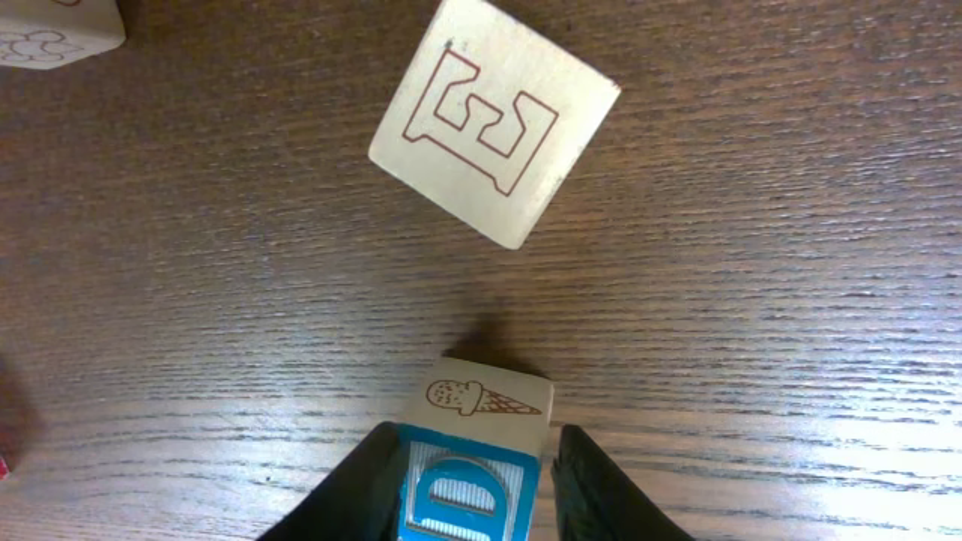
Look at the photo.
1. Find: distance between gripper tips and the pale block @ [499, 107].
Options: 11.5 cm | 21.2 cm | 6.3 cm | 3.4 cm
6.3 cm
